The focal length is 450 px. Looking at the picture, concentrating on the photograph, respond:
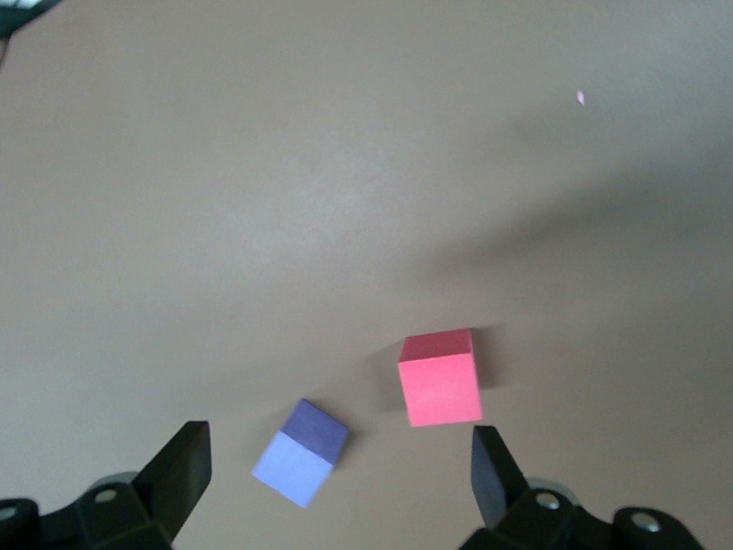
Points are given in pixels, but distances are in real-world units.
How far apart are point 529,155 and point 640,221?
10.5 cm

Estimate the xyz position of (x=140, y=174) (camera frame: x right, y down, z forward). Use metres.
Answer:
(-0.223, -0.102, 0.428)

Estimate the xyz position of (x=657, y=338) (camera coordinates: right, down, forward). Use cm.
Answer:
(24.7, 5.0, 37.8)

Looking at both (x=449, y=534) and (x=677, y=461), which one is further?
(x=449, y=534)

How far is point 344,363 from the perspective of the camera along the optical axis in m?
0.436

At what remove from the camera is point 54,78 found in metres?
0.421

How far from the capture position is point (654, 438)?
39.9 centimetres

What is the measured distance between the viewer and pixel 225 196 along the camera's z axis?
41.8cm

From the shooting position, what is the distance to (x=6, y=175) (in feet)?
1.494

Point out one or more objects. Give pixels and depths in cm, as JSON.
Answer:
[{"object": "purple block", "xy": [300, 453], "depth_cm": 40.2}, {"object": "red block", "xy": [440, 376], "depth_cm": 35.8}]

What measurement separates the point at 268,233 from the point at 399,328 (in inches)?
5.98

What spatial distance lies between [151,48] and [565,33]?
0.353 m

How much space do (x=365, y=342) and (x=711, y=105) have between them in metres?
0.337

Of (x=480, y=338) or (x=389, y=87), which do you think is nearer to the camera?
(x=389, y=87)

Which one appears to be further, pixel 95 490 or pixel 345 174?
pixel 345 174

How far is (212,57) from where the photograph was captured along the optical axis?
0.389m

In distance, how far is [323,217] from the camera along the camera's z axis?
405 mm

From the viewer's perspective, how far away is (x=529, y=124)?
14.04 inches
